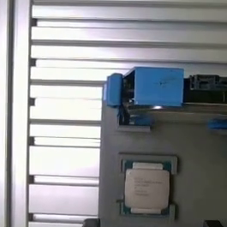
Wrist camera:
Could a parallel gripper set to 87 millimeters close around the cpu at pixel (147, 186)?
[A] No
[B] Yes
[B] Yes
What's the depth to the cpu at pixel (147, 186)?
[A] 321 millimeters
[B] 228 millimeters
[A] 321 millimeters
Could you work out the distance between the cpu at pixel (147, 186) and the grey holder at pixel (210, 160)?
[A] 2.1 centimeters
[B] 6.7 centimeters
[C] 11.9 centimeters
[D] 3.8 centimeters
[B] 6.7 centimeters
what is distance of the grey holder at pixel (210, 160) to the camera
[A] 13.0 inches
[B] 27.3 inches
[A] 13.0 inches
